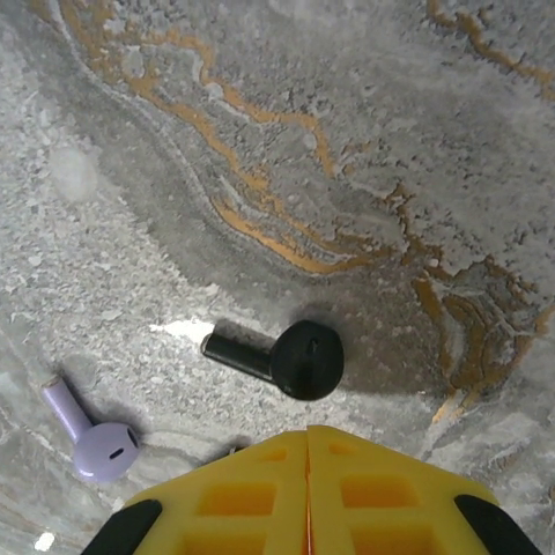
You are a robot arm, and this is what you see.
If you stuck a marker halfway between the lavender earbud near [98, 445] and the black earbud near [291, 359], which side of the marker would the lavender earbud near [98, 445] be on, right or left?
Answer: left
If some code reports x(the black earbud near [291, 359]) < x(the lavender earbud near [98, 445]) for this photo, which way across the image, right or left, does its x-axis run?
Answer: left
